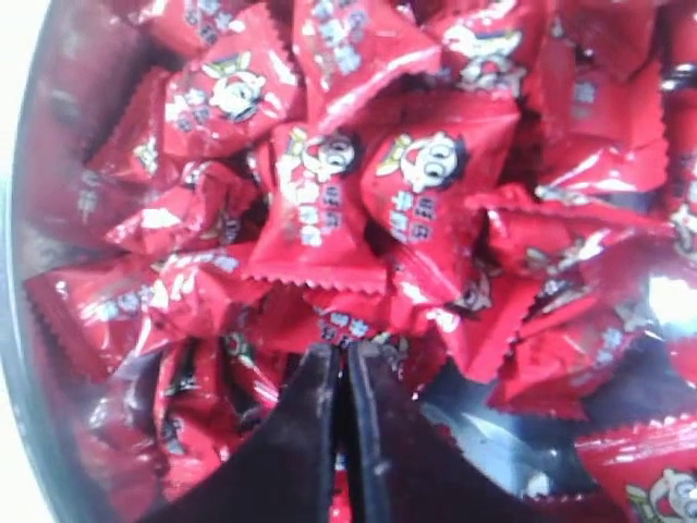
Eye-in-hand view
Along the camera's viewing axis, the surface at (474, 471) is 70 mm out.
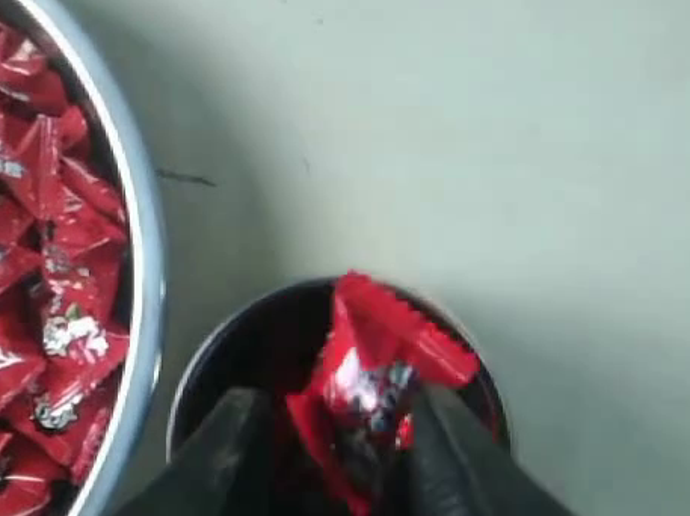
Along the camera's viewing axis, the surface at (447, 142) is 225 mm out.
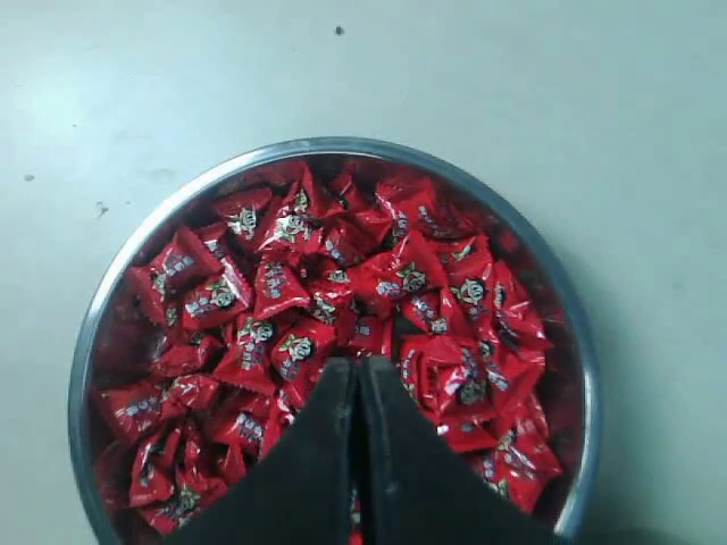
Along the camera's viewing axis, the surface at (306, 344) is 255 mm out.
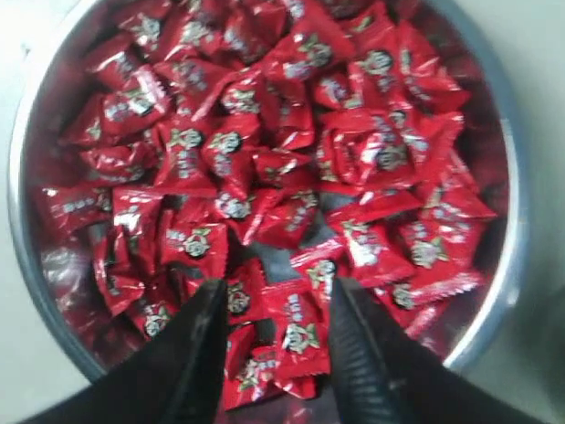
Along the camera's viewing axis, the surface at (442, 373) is 75 mm out.
